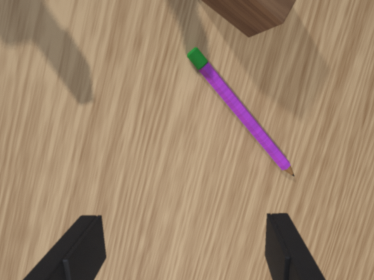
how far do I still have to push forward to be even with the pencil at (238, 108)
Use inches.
About 4.2in, forward only.

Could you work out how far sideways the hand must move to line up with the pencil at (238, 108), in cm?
That's 3.2cm to the right.

